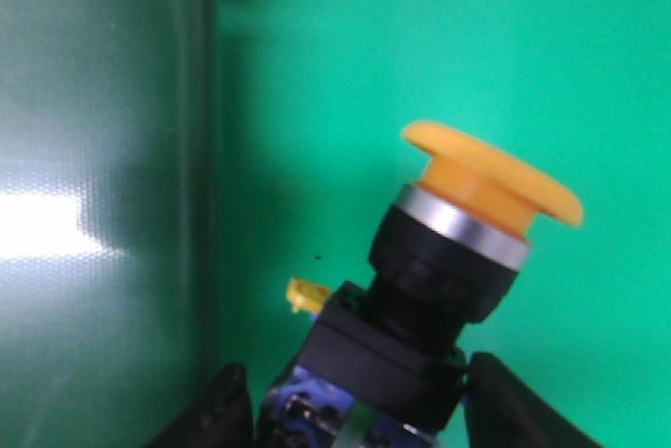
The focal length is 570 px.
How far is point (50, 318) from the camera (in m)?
0.120
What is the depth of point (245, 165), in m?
0.182
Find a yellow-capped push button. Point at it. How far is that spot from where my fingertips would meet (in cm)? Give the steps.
Where the fingertips would meet: pixel (364, 403), depth ≈ 11.7 cm
Yellow-capped push button: pixel (494, 186), depth ≈ 10.6 cm
Forward = object depth − fingertip depth = 10.6 − 11.7 = -1.1 cm
Right of the fingertips ≈ 2.4 cm
Down from the fingertips ≈ -4.4 cm
Distance = √(forward² + right² + down²) = √((-1.1)² + 2.4² + (-4.4)²) = 5.1 cm
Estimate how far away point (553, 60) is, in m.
0.196
